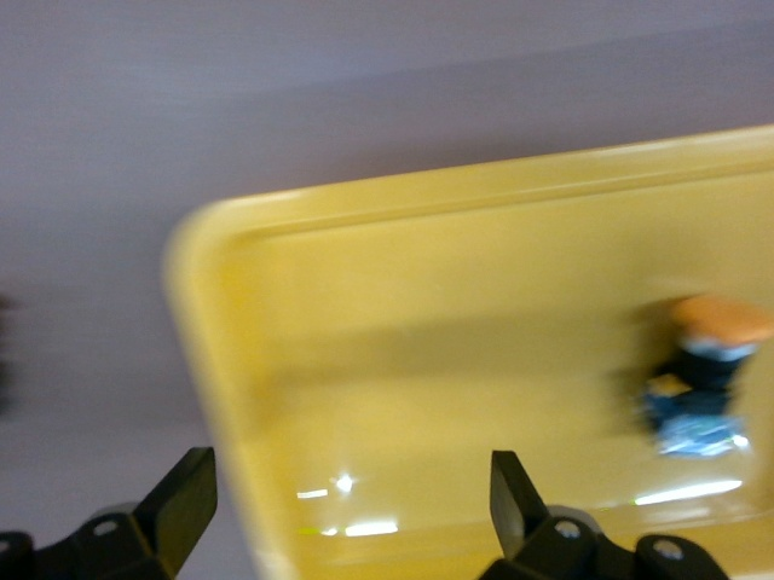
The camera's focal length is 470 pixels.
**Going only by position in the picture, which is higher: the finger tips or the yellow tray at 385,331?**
the yellow tray at 385,331

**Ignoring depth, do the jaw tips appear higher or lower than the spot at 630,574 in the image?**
higher

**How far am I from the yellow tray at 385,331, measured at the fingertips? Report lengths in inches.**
approx 3.5 in

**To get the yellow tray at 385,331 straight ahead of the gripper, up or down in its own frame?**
up

